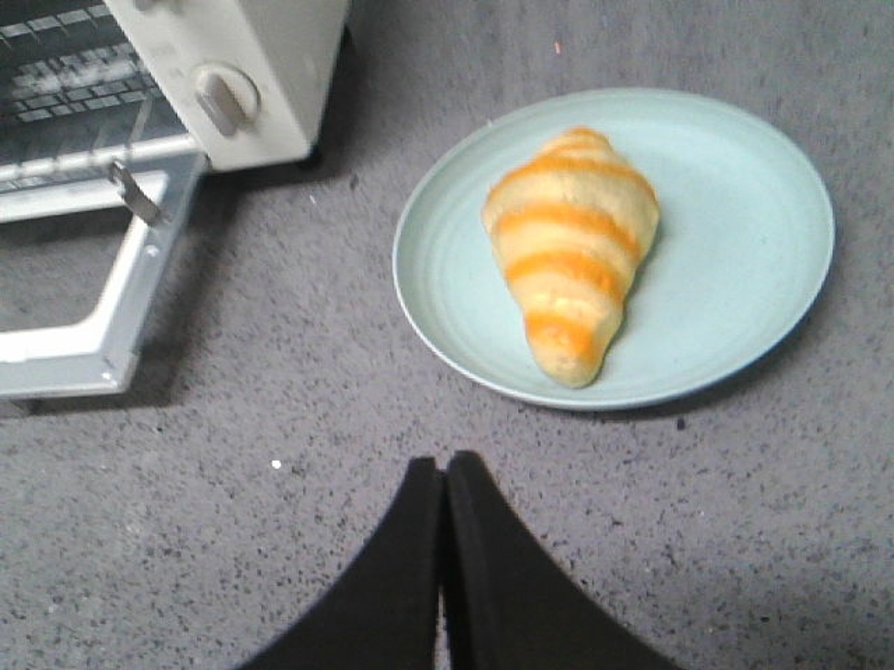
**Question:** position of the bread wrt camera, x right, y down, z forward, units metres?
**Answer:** (0.052, -0.033, 0.300)

